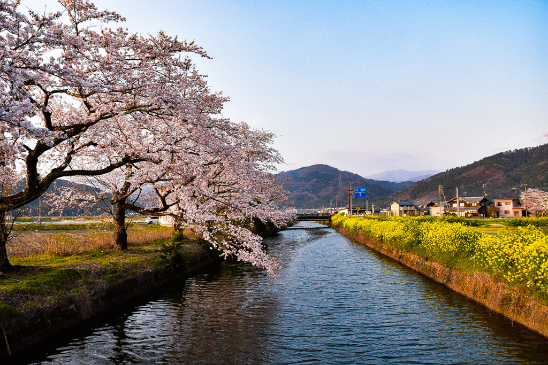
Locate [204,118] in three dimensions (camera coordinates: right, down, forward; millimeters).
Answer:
(-2931, -2695, 14492)

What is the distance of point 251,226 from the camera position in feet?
145

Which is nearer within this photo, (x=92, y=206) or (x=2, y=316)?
(x=2, y=316)

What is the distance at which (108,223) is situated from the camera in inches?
961

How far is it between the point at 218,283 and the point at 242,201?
6119mm

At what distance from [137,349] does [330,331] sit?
6806 mm

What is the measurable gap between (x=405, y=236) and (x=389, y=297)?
1358 cm

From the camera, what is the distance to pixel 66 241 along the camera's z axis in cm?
2078

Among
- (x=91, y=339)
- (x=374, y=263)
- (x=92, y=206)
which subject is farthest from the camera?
(x=374, y=263)

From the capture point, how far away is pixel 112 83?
1227cm

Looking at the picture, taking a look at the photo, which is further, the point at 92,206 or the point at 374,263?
the point at 374,263

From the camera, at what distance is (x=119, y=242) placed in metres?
22.6

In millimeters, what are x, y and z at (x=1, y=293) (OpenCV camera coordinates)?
(-8821, 3608, 11195)

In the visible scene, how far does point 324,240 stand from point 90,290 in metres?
42.1

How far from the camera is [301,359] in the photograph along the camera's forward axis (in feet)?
34.2

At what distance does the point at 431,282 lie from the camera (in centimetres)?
2098

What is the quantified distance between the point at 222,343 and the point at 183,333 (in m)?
1.93

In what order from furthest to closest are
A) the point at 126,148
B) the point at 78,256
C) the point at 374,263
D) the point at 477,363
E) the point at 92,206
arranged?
the point at 374,263 > the point at 92,206 > the point at 78,256 > the point at 126,148 > the point at 477,363

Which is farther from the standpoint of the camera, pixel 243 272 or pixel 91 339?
pixel 243 272

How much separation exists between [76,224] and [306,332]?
4453 cm

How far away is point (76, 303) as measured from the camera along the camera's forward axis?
1371 cm

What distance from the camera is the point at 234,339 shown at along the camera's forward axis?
12.1 m

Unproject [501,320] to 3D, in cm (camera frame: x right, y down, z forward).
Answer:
(905, 549, 1373)
